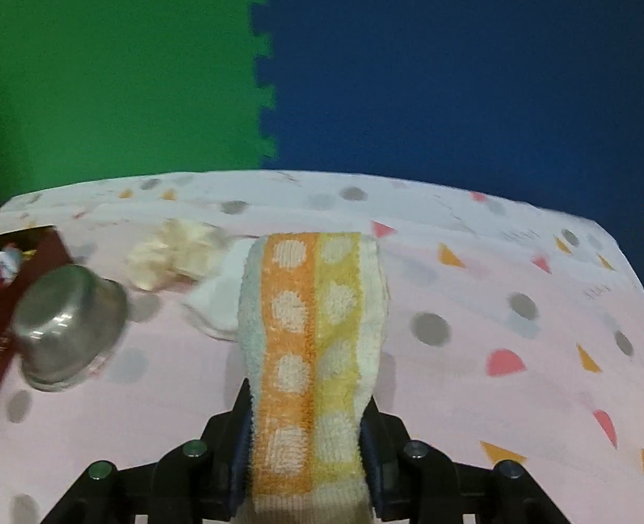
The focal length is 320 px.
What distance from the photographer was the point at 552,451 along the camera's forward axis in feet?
0.48

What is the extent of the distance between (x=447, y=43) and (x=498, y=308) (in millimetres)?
306

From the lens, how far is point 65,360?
0.574ft

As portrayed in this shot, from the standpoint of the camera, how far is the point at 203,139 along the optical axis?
1.381 feet

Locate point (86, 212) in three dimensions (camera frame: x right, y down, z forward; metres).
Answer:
(-0.337, -0.084, 0.373)

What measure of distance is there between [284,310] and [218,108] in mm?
387

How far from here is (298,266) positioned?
0.398 ft

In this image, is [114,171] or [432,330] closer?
[432,330]

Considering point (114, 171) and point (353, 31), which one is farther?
point (114, 171)

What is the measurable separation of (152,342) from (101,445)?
0.290 feet

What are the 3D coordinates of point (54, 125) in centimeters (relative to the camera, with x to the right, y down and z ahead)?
(-47.7, -27.3, 40.0)

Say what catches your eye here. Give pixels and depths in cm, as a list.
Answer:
- striped towel (313, 343): 10.2 cm
- white sock (218, 304): 21.2 cm
- cream scrunchie (176, 256): 24.4 cm

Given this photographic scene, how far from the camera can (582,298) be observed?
0.26m

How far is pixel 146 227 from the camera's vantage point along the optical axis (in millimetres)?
330

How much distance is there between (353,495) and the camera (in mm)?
69

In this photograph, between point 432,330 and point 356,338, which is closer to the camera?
point 356,338

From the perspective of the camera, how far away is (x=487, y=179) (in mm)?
398

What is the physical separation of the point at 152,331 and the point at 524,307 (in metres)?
0.32
